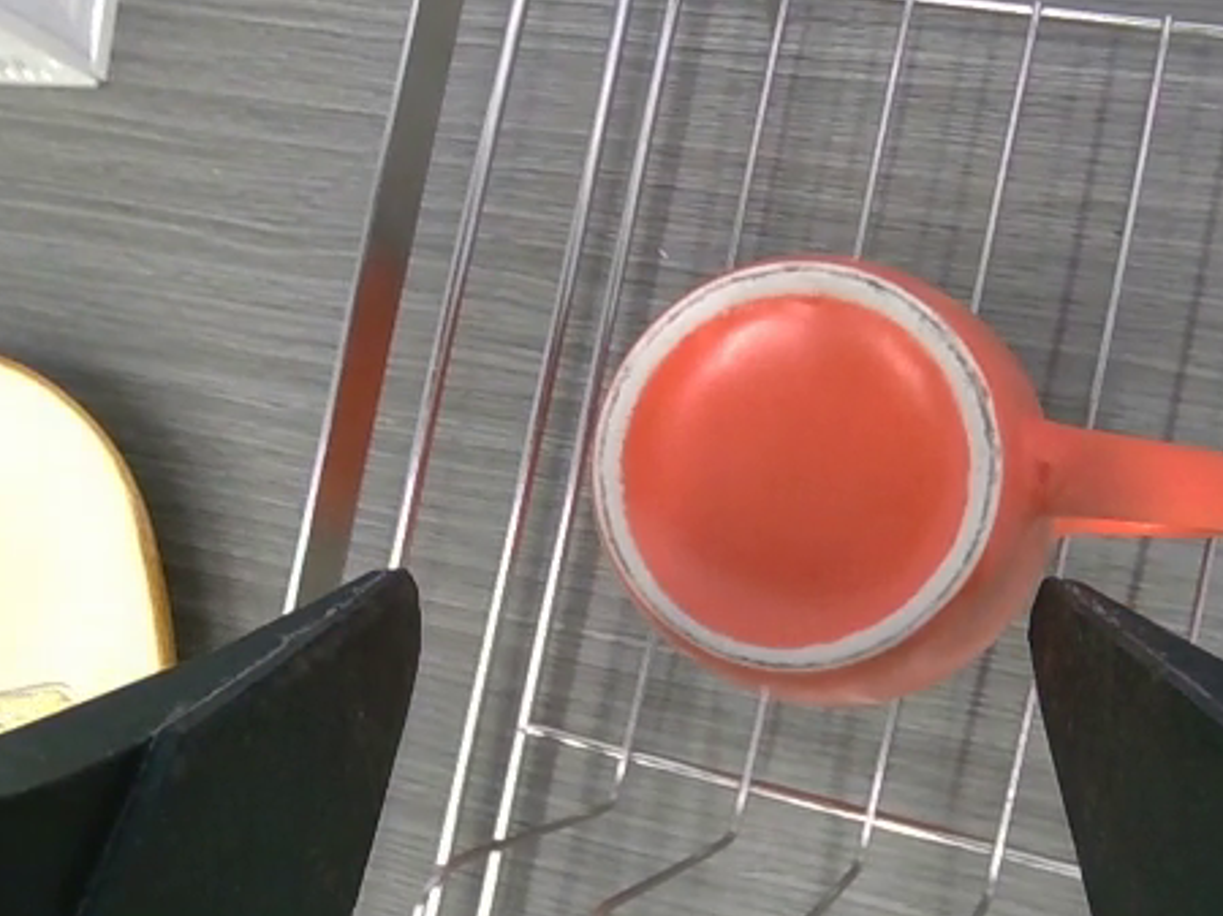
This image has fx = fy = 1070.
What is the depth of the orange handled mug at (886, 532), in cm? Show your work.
Actual span ≈ 5.8 cm
Endpoints: (794, 698), (996, 338)
Span in pixels = √((996 - 794)² + (698 - 338)²) = 413 px
Depth = focal length · actual span / span in pixels = 1070 · 5.8 / 413 = 15.0 cm
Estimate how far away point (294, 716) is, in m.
0.108
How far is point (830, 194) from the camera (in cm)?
27.9
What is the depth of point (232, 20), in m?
0.319
